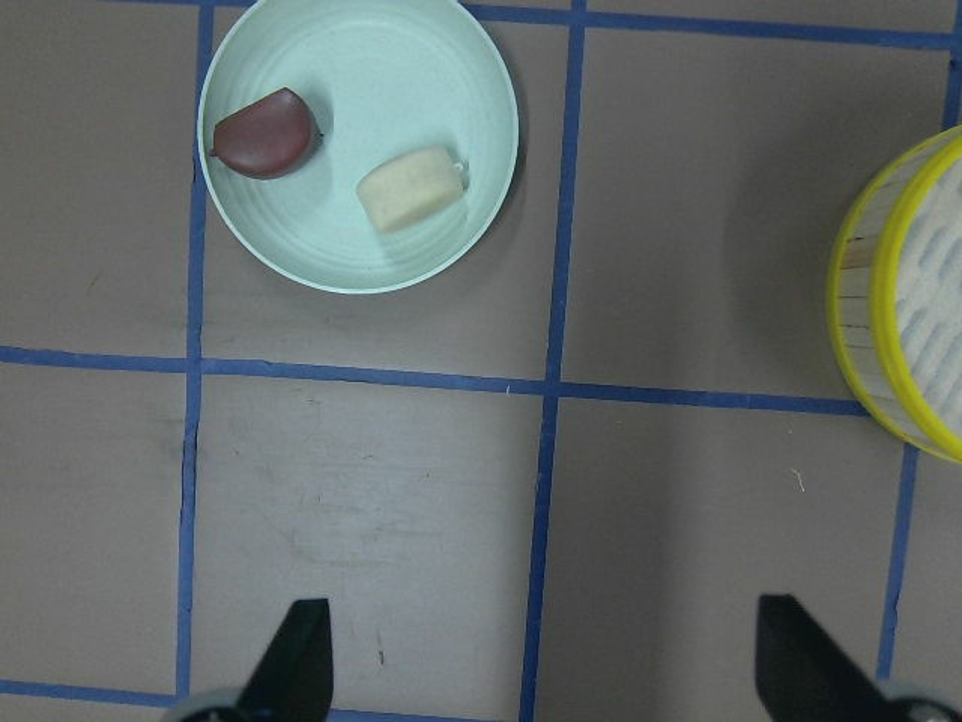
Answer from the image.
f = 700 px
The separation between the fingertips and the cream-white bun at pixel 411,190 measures 12.3 inches.
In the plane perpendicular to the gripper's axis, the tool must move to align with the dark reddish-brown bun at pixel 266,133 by 5.6 inches to the left and 6.6 inches up.
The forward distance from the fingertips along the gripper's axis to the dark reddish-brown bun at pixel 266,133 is 10.8 inches.
